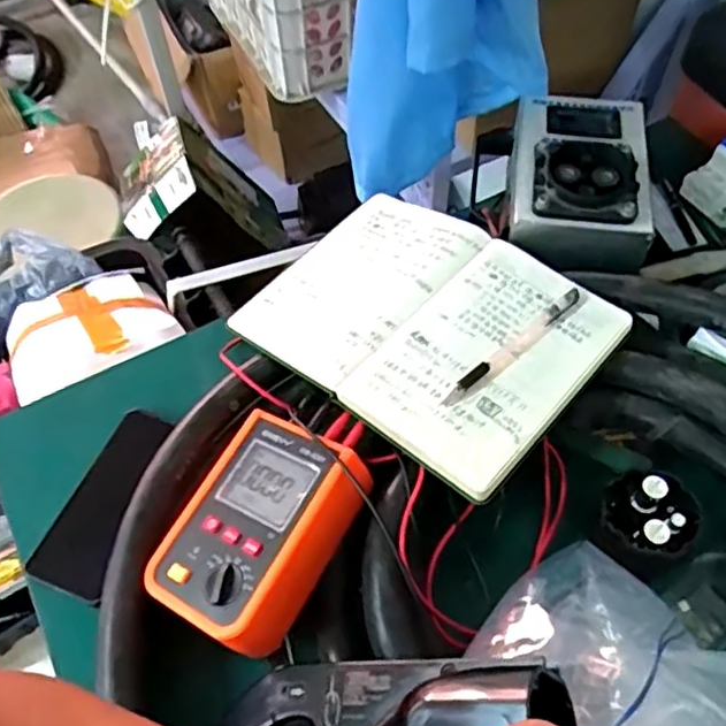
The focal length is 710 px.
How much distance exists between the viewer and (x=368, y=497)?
53.7cm

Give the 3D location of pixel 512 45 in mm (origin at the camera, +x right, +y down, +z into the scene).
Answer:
(132, -280, 632)

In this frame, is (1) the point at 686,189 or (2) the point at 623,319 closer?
(2) the point at 623,319

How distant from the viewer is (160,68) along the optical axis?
1.86 metres

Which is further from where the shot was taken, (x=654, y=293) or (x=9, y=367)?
(x=9, y=367)

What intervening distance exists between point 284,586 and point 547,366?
0.26 metres

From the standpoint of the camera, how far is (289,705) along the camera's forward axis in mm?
458

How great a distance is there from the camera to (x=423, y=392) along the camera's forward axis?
1.814ft

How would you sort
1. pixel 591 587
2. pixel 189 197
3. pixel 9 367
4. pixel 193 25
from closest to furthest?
pixel 591 587 < pixel 9 367 < pixel 189 197 < pixel 193 25

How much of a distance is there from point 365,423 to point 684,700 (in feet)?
0.92

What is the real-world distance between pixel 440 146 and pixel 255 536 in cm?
45.8

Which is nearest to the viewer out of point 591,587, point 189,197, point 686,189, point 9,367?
point 591,587

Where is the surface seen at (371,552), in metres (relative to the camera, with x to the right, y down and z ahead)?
(0.006, 0.136, 0.507)

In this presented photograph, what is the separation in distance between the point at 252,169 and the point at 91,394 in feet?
4.55

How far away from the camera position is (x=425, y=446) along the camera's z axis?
1.737ft

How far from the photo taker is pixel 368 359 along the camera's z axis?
57.3 cm

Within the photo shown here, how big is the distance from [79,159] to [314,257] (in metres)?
1.29

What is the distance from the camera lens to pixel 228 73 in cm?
173.9

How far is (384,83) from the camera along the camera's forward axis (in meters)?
0.69

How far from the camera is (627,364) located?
579 millimetres

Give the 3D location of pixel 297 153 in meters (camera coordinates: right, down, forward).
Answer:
(-0.164, -0.524, 1.787)

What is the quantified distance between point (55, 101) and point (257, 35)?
1.39 metres

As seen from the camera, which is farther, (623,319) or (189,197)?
(189,197)
